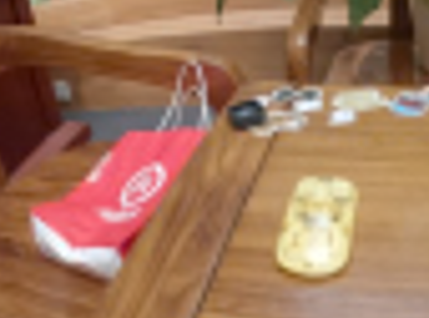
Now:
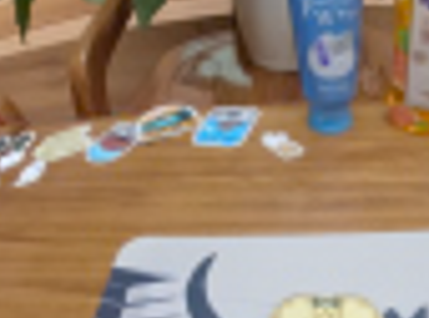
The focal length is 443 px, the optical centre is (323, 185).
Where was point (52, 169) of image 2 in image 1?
[363, 115]
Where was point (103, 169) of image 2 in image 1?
[411, 120]
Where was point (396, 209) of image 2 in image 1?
out of view
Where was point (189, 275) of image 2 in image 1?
out of view
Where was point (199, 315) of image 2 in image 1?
out of view
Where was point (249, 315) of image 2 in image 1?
out of view
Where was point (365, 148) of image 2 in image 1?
out of view
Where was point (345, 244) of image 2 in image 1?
out of view
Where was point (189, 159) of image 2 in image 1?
out of view
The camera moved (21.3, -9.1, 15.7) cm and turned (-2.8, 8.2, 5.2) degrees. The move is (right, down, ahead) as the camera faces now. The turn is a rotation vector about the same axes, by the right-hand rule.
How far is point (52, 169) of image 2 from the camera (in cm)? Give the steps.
In image 1: (363, 115)
Lens distortion: too large to triangulate
Depth ≈ 34.8 cm
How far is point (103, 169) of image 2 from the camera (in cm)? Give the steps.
In image 1: (411, 120)
Lens distortion: too large to triangulate
Depth ≈ 34.6 cm
